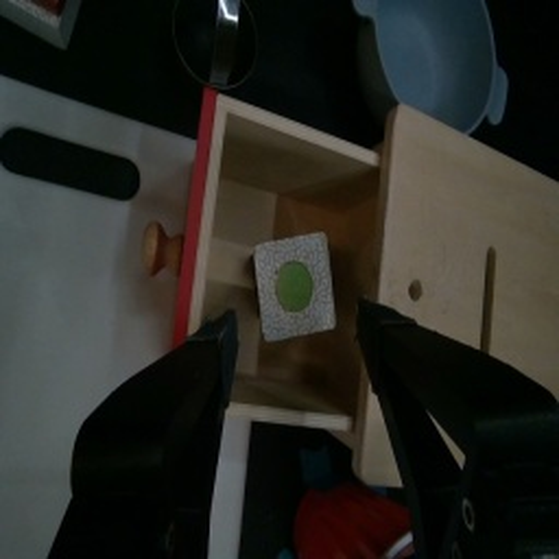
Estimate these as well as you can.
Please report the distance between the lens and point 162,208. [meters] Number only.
0.25
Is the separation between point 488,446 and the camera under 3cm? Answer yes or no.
no
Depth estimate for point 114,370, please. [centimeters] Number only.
23
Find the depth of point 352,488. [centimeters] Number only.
26
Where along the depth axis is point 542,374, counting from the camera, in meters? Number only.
0.22
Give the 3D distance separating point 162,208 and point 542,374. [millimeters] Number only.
271
